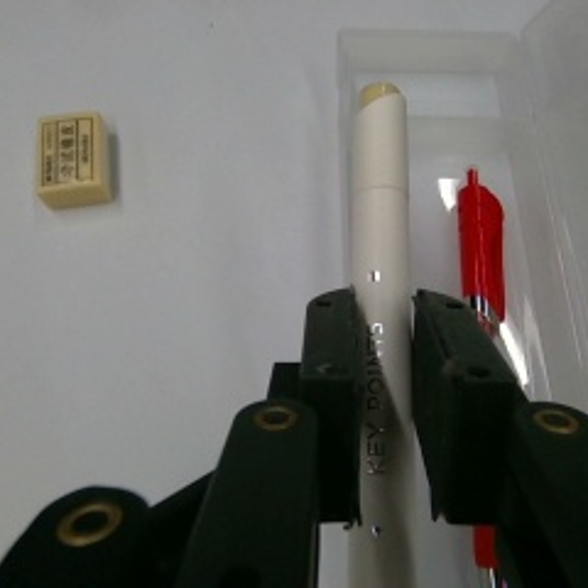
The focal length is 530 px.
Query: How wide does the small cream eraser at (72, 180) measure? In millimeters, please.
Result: It's about 24 mm across.
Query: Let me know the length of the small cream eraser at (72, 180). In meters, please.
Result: Around 0.034 m, longest side.
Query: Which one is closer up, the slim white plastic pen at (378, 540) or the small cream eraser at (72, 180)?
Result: The slim white plastic pen sits closer.
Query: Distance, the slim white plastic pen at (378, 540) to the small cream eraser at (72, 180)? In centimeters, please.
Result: I'd say 16.1 cm.
